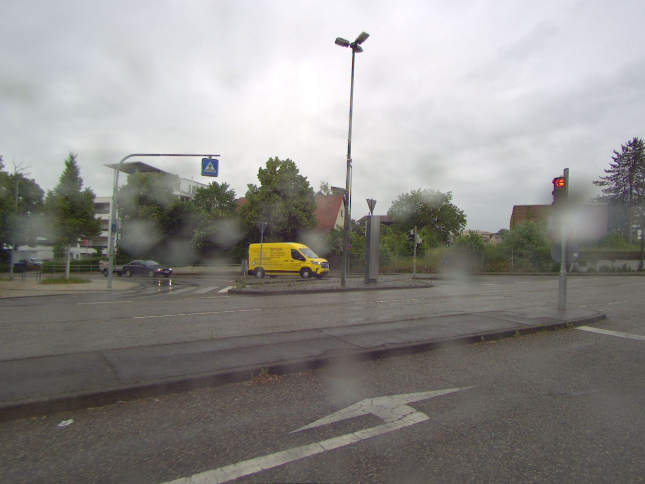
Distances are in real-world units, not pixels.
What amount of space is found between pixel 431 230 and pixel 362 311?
221 feet

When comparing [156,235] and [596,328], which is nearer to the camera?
[596,328]

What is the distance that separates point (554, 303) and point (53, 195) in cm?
2575

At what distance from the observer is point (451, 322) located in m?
7.49

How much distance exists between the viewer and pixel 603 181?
66678mm

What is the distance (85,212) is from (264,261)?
1169cm

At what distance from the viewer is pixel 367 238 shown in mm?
18018

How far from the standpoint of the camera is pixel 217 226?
43188mm

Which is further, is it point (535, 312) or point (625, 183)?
point (625, 183)

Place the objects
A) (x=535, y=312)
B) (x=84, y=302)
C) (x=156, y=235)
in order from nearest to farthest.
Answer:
1. (x=535, y=312)
2. (x=84, y=302)
3. (x=156, y=235)

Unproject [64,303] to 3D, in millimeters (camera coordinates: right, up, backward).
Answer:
(-6639, -1510, -9866)

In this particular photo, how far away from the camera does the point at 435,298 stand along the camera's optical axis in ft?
41.4

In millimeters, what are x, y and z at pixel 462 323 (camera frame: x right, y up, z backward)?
(2554, -1435, -7386)

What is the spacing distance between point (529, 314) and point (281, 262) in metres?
19.7

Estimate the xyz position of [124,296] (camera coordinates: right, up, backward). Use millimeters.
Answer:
(-5975, -1582, -11687)

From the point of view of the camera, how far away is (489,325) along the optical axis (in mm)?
7317

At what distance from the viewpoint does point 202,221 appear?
43.1 meters

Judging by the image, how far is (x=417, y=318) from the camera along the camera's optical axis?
25.9ft

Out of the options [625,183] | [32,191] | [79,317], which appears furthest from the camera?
[625,183]

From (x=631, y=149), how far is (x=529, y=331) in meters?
71.7

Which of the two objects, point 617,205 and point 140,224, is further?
point 617,205

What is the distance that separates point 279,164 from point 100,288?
27.1 m

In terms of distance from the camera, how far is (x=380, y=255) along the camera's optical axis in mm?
39510
